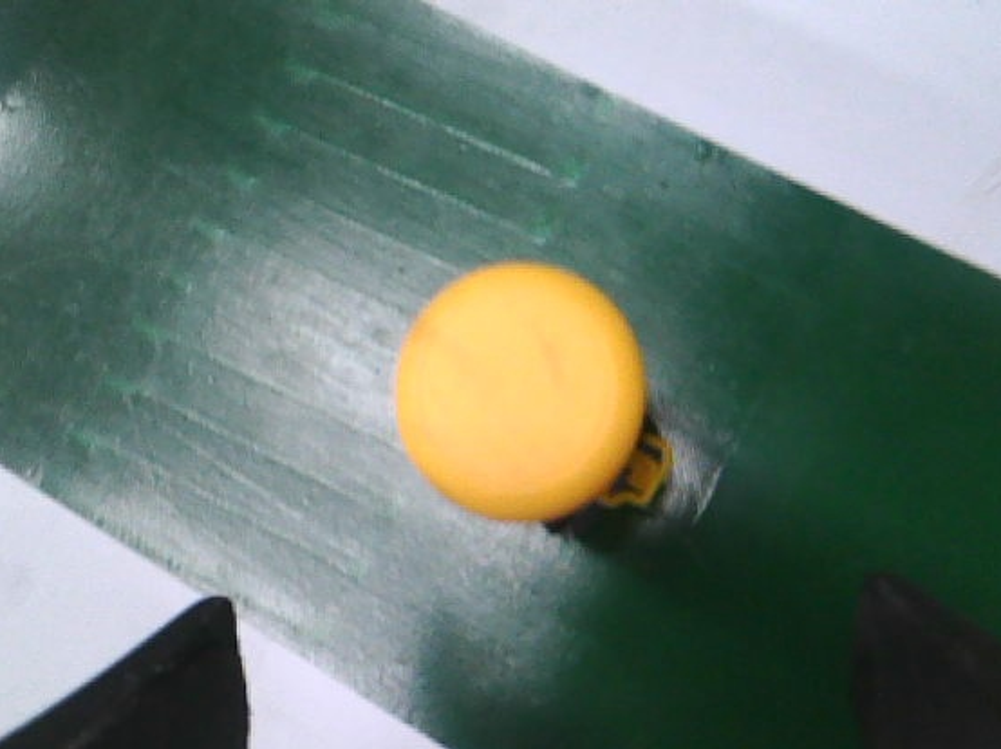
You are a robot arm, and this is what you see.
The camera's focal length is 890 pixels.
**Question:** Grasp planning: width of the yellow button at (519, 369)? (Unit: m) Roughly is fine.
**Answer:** 0.04 m

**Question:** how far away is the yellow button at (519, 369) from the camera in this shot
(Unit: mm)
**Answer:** 132 mm

